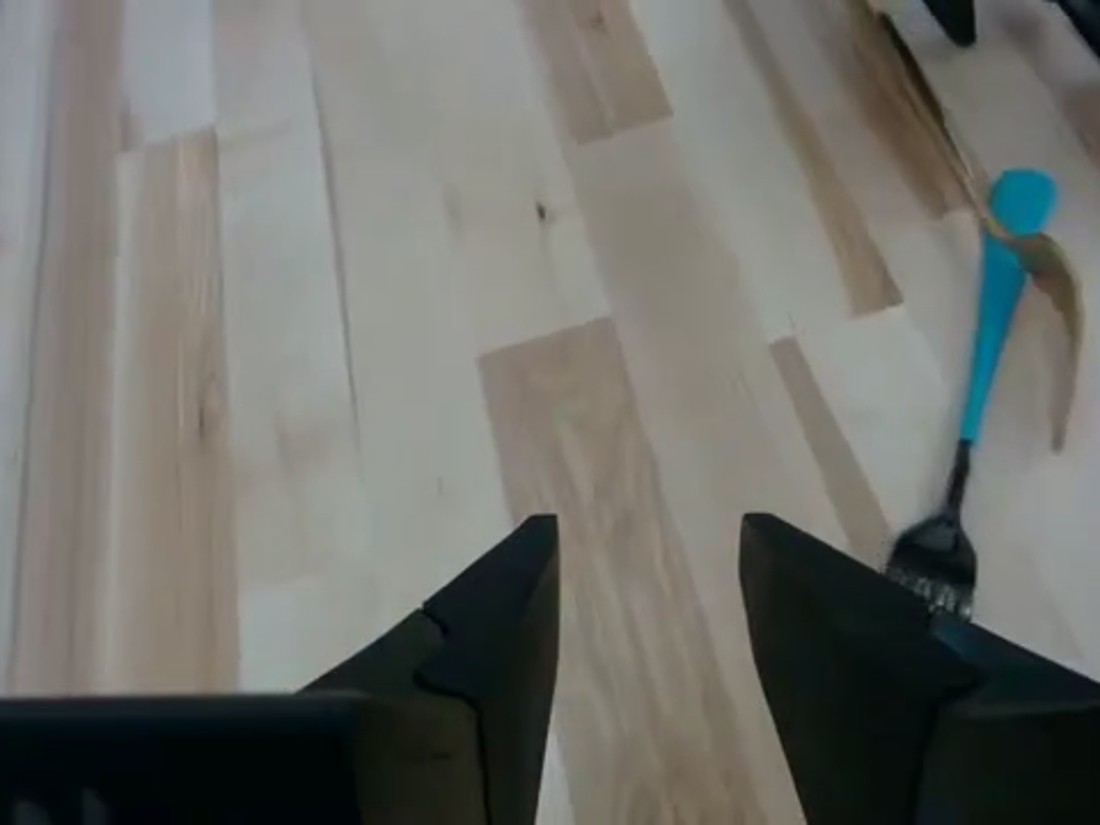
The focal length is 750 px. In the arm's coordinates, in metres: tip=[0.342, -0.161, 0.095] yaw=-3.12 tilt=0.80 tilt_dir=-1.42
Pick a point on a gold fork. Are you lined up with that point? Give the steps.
Gold fork: pixel (1036, 250)
Spot straight below the gripper: (673, 649)
Error right in the image ≈ 0.117 m
Error up in the image ≈ 0.112 m
Image right, in the arm's axes = (cos(yaw), sin(yaw)) = (cos(-3.12), sin(-3.12)) = (-1.000, -0.022)
Image up, in the arm's axes = (-sin(yaw), cos(yaw)) = (0.022, -1.000)
Move = error right · image right + error up · image up = 0.117 · (-1.000, -0.022) + 0.112 · (0.022, -1.000) = (-0.115, -0.115) m
Goal = tip + move = (0.342, -0.161) + (-0.115, -0.115) = (0.227, -0.276) m
Distance to move = √((-0.115)² + (-0.115)²) = 0.163 m
Lined up (within 0.02 m)? 0.163 ≥ 0.02, so no
